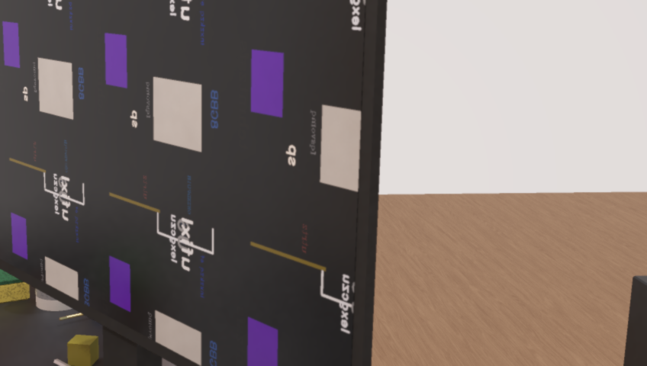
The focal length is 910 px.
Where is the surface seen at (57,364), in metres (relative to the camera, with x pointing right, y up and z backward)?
(-0.303, -0.207, -1.042)

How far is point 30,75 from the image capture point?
82.2 cm

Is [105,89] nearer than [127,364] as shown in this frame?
Yes

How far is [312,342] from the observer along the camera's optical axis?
22.99 inches

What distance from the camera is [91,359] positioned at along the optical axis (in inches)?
41.25

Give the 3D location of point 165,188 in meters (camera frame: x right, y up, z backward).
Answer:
(-0.118, -0.004, -0.685)

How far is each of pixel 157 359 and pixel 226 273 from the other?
181mm

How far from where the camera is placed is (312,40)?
54.9cm

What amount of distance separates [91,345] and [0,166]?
0.258 m

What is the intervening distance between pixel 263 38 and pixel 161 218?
185 millimetres

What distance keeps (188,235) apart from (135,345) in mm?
148

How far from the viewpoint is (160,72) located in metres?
0.670

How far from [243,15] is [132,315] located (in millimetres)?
284

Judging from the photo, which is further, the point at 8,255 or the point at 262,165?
the point at 8,255

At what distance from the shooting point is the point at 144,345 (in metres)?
0.737

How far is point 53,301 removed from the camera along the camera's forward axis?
121.3 centimetres

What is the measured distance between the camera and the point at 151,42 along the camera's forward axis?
0.674 meters

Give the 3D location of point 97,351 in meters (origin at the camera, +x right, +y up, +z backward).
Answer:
(-0.263, -0.196, -1.064)

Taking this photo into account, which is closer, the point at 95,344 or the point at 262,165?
the point at 262,165

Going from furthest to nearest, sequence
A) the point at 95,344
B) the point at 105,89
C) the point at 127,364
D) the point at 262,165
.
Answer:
the point at 95,344 > the point at 127,364 > the point at 105,89 > the point at 262,165

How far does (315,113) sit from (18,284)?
822mm

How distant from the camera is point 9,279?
1.239 metres

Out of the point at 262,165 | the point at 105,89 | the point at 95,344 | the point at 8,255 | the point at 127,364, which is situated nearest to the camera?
the point at 262,165
